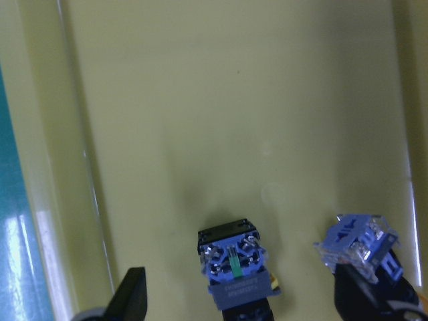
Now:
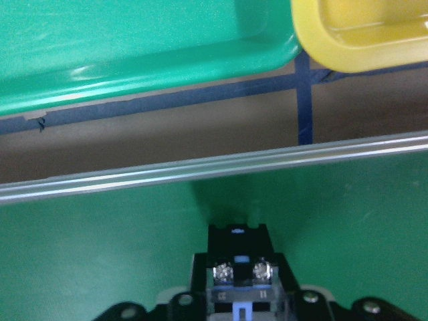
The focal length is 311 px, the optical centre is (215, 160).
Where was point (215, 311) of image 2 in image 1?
moved
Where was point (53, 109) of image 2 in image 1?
out of view
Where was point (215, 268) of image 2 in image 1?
moved
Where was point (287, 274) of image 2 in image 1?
on the gripper
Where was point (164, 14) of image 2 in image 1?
out of view
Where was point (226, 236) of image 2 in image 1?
moved
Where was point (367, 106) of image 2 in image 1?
out of view
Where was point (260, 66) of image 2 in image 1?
out of view
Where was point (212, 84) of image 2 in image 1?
out of view
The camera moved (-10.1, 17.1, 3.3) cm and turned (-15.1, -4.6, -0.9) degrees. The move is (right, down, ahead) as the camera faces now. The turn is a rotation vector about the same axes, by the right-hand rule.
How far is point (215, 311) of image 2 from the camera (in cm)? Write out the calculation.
Match in image 1: it moved, so can't triangulate
Depth by eye ~ 13.0 cm
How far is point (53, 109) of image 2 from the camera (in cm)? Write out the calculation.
Match in image 1: out of view, so can't triangulate
Depth by eye ~ 20.9 cm
